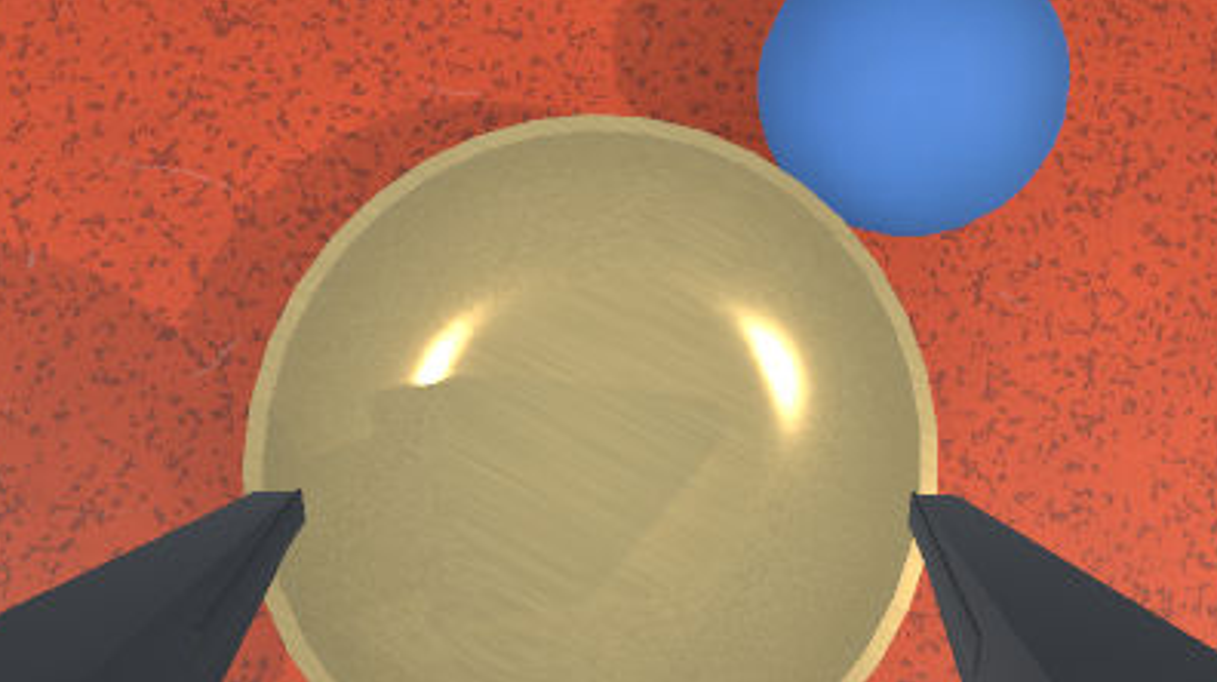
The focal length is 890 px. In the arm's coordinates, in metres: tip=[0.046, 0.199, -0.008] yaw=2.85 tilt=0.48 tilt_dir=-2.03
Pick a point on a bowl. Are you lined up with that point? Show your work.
Bowl: pixel (594, 462)
Going straight down, the gripper lands at: (603, 484)
Offset right in the picture ≈ -0.001 m
Offset up in the picture ≈ 0.004 m
Picture right, in the arm's axes = (cos(yaw), sin(yaw)) = (cos(2.85), sin(2.85)) = (-0.958, 0.287)
Picture up, in the arm's axes = (-sin(yaw), cos(yaw)) = (-0.287, -0.958)
Move = offset right × picture right + offset up × picture up = -0.001 × (-0.958, 0.287) + 0.004 × (-0.287, -0.958) = (0.000, -0.004) m
Goal = tip + move = (0.046, 0.199) + (0.000, -0.004) = (0.046, 0.195) m
Length of the move = √(0.000² + (-0.004)²) = 0.004 m
Lined up (within 0.02 m)? 0.004 < 0.02, so yes
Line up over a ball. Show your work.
Ball: pixel (914, 81)
Going straight down, the gripper lands at: (603, 484)
Offset right in the picture ≈ 0.048 m
Offset up in the picture ≈ 0.067 m
Picture right, in the arm's axes = (cos(yaw), sin(yaw)) = (cos(2.85), sin(2.85)) = (-0.958, 0.287)
Picture up, in the arm's axes = (-sin(yaw), cos(yaw)) = (-0.287, -0.958)
Move = offset right × picture right + offset up × picture up = 0.048 × (-0.958, 0.287) + 0.067 × (-0.287, -0.958) = (-0.065, -0.050) m
Goal = tip + move = (0.046, 0.199) + (-0.065, -0.050) = (-0.019, 0.149) m
Length of the move = √((-0.065)² + (-0.050)²) = 0.082 m
Lined up already (within 0.02 m)? 0.082 ≥ 0.02, so no
